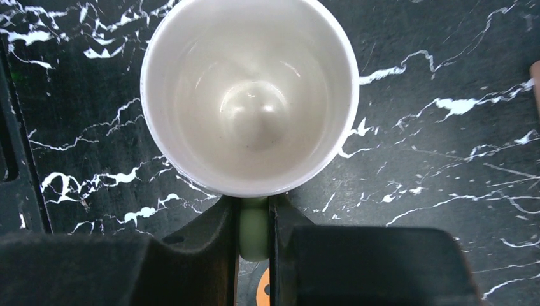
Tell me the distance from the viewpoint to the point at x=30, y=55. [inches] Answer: I'd say 9.1 in.
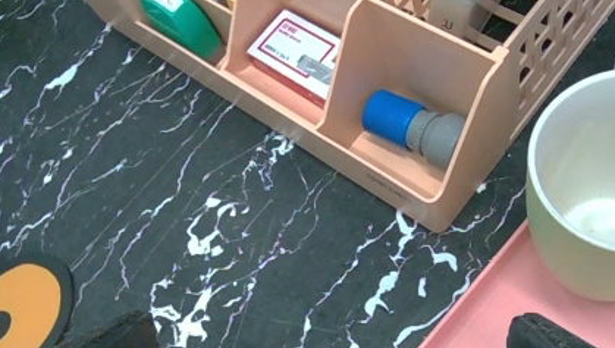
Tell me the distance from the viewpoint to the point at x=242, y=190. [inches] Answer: I'd say 16.2 in.
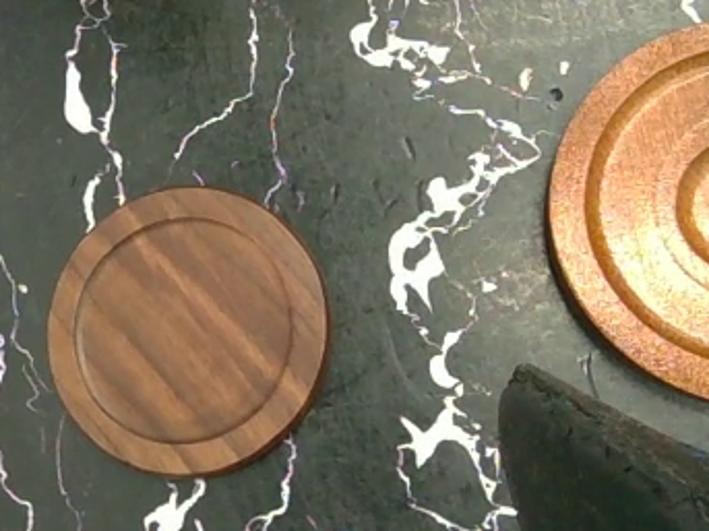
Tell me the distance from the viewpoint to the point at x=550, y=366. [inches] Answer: I'd say 10.4 in.
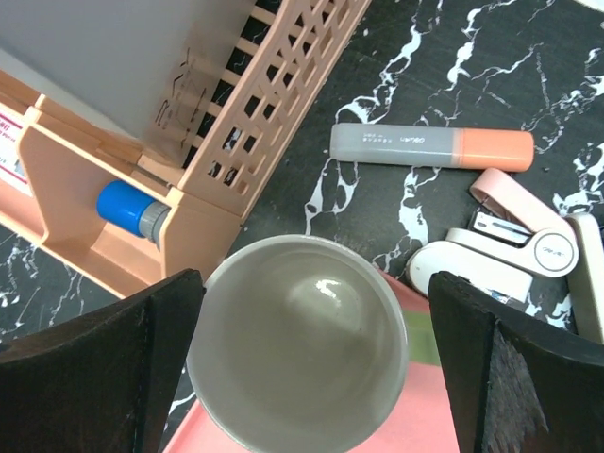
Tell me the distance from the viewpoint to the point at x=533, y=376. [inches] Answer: I'd say 2.8 in.
